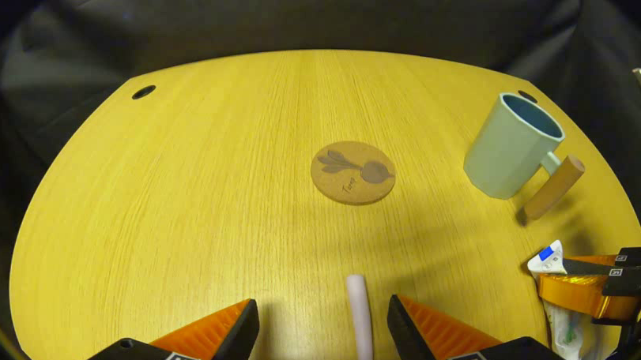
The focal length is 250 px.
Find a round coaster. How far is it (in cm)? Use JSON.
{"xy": [354, 172], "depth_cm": 23.1}
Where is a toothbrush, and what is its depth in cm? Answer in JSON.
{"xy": [362, 352], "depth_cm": 13.7}
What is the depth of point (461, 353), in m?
0.075
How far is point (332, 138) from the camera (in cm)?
26.6
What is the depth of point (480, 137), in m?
0.208
